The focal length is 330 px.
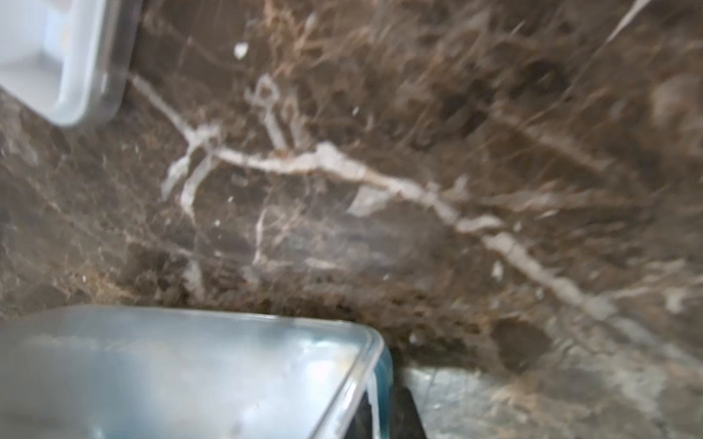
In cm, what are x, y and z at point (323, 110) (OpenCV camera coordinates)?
(-0.7, -2.9, 9.5)

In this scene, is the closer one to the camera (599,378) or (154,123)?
(599,378)

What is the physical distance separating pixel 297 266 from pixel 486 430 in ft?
0.260

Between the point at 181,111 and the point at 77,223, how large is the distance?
7.1 centimetres

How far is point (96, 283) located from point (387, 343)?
12.5 centimetres

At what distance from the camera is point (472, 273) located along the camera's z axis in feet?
0.301

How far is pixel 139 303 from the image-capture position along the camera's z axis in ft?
0.463

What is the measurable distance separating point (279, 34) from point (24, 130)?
11.5 centimetres

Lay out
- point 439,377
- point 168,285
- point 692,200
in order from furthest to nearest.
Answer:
point 168,285
point 439,377
point 692,200

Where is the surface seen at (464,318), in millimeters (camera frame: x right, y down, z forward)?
(34, 28, 96)

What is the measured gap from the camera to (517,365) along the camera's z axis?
93 mm

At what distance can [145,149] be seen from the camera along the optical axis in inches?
4.74

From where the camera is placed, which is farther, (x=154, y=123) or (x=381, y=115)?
(x=154, y=123)

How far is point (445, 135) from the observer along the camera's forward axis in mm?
85

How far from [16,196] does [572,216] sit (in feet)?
0.681

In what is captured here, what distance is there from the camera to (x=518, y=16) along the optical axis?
7.4 centimetres

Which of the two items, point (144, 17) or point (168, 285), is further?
point (168, 285)

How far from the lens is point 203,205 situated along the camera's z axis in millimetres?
118

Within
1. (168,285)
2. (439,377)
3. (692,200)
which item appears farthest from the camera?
(168,285)

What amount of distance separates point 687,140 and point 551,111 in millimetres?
30

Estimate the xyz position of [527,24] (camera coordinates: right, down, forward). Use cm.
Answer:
(4.2, -4.3, 7.4)

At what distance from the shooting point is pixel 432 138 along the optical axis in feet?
0.285

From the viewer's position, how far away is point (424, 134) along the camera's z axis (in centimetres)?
8.7
